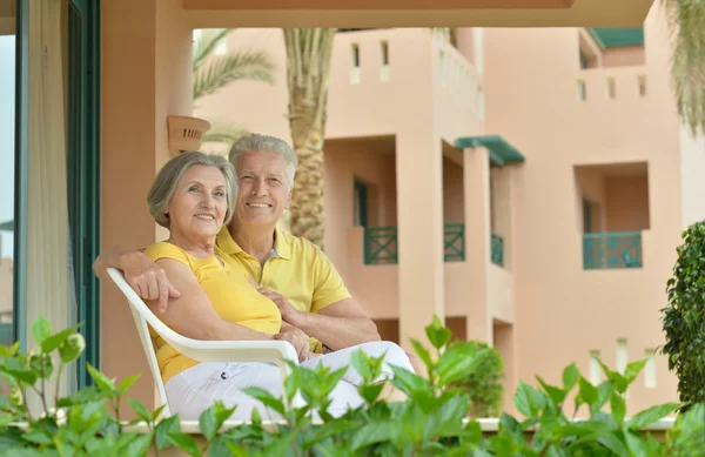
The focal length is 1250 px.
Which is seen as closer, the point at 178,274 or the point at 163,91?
the point at 178,274

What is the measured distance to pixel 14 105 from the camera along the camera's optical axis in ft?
14.9

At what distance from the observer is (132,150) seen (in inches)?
225

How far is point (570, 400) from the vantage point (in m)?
19.9

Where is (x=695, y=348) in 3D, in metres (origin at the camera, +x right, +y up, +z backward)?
(1.66, -0.58, -6.05)

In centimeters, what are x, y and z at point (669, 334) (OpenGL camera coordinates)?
(163, -55, -645)

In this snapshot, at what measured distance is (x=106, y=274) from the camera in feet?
12.7

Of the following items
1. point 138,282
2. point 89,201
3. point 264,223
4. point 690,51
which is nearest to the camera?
point 138,282

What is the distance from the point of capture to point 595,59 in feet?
79.9

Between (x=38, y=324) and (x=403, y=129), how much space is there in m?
18.1

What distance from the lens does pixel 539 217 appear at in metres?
21.4

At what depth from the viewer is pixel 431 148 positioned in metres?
19.6

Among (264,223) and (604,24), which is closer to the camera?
(264,223)

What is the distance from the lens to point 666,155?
68.8 ft

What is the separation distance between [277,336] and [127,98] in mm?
2284

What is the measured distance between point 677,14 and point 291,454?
14819 mm

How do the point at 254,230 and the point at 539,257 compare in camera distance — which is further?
the point at 539,257

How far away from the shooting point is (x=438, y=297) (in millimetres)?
19594

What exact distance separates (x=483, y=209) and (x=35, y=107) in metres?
16.0

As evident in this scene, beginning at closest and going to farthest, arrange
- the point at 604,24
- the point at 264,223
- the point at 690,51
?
the point at 264,223 < the point at 604,24 < the point at 690,51

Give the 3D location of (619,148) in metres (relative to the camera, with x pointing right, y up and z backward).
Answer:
(4.57, 1.37, -21.36)

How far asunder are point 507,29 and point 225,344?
64.7ft

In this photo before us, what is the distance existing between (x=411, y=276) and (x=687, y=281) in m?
13.5
